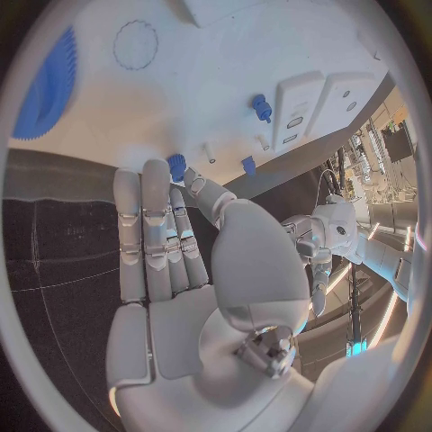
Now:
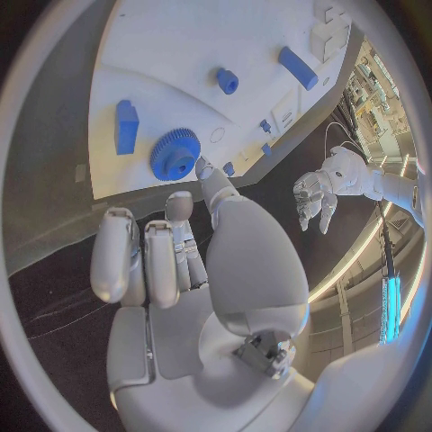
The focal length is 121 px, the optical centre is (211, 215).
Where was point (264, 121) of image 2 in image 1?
[261, 98]
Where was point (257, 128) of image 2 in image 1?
[246, 107]
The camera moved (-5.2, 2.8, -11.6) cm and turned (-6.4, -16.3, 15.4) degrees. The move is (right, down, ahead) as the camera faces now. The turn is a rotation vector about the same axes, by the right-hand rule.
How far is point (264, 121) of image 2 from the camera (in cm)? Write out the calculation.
Same point in image 1: (261, 98)
Lens distortion: too large to triangulate
Depth ≈ 17.6 cm
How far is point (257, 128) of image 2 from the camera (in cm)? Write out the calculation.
Same point in image 1: (246, 107)
Lens distortion: too large to triangulate
Depth ≈ 18.9 cm
